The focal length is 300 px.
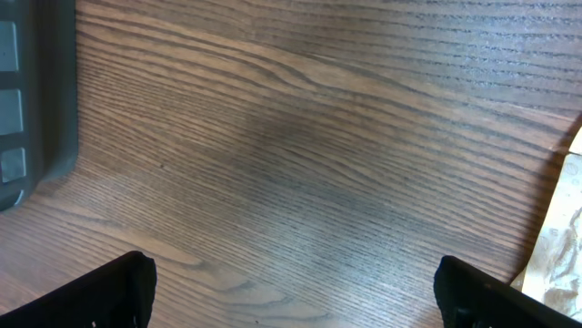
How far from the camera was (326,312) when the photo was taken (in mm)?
209

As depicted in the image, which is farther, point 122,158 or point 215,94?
point 122,158

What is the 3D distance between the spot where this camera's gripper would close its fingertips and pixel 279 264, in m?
0.12

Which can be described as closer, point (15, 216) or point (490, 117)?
point (490, 117)

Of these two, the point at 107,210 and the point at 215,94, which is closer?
the point at 215,94

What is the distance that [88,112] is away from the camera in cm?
22.3

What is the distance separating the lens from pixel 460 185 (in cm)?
16.1

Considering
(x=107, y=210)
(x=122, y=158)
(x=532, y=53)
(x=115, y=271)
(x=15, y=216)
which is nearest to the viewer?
(x=115, y=271)

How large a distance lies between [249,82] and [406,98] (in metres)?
0.09

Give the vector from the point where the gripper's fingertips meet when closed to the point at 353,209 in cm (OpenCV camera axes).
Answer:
(3.9, -0.6, 8.7)

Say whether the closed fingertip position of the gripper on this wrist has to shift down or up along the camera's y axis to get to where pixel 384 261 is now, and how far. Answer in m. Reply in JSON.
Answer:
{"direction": "down", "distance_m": 0.027}

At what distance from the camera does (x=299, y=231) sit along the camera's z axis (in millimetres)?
198

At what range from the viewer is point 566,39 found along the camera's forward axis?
0.13 m

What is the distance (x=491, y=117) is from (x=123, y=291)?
0.17 m

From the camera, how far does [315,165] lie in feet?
0.60

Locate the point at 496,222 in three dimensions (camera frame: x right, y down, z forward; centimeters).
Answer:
(11.2, 3.2, 16.1)

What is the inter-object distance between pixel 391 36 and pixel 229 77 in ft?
0.32

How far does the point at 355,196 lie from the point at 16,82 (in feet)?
0.70

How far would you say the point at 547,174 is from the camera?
147 millimetres

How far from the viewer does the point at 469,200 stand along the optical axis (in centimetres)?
16.2

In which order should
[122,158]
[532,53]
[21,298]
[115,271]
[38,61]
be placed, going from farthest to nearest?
[21,298], [122,158], [38,61], [532,53], [115,271]

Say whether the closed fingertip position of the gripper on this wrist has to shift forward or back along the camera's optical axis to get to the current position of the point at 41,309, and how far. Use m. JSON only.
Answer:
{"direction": "back", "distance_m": 0.036}

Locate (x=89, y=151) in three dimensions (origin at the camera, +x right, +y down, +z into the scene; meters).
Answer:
(-0.162, -0.010, 0.233)

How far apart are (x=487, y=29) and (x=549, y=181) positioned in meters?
0.08

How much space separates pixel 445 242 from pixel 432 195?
0.03 meters

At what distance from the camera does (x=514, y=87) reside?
0.14 m

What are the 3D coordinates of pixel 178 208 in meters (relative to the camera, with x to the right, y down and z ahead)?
(-0.086, 0.033, 0.222)
